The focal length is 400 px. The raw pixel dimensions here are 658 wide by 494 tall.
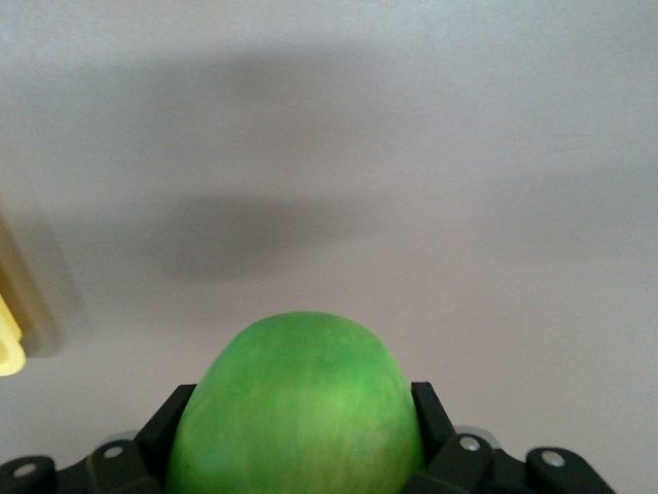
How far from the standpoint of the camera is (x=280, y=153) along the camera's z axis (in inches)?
12.46

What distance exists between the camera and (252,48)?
27.9cm

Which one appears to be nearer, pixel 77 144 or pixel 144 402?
pixel 77 144

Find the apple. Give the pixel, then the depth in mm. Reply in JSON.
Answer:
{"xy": [298, 413], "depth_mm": 107}

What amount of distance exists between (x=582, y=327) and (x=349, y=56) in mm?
337

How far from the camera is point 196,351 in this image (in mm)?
428

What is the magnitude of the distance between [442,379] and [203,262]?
280 mm

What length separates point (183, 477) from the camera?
0.106 meters

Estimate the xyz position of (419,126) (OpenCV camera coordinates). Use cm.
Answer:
(6.7, -9.3, 30.1)

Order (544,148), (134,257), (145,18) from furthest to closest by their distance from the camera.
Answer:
(134,257) → (544,148) → (145,18)

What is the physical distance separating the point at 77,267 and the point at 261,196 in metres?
0.200

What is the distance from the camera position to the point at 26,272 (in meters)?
0.384

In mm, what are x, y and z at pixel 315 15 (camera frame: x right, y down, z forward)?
(-11, -158, 268)

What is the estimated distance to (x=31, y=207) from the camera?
349 mm

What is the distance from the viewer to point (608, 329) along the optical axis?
1.278 feet

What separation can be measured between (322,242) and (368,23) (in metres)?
0.174

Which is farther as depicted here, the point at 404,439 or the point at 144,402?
the point at 144,402

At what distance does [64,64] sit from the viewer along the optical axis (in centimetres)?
29.0
